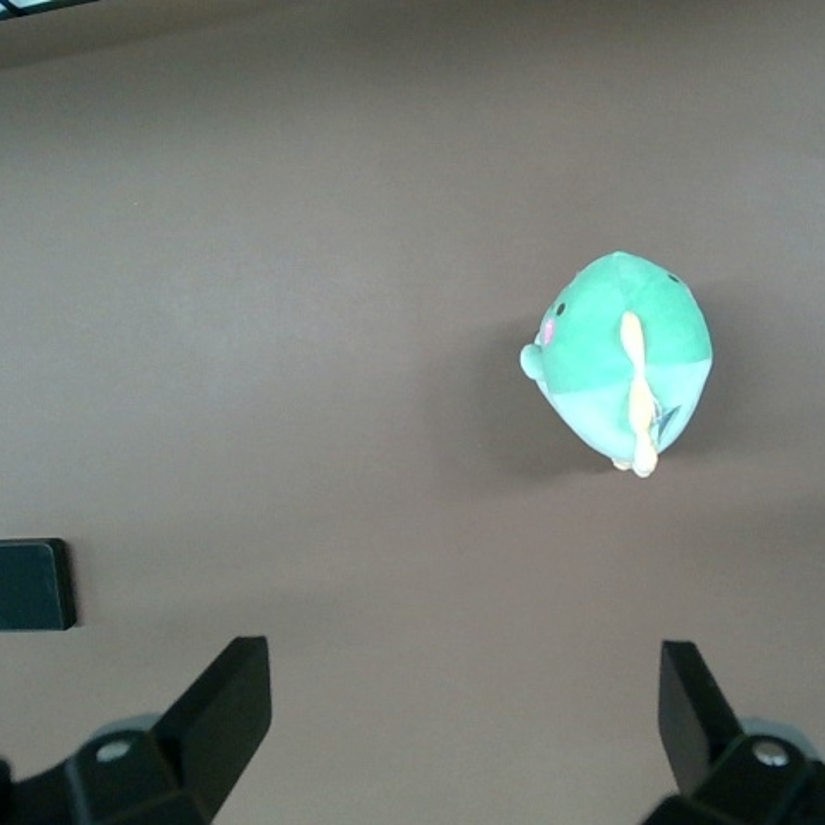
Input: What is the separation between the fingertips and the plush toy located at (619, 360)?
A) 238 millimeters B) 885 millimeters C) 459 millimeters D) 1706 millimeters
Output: A
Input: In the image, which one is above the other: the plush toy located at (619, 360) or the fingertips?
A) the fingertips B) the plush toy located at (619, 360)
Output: B
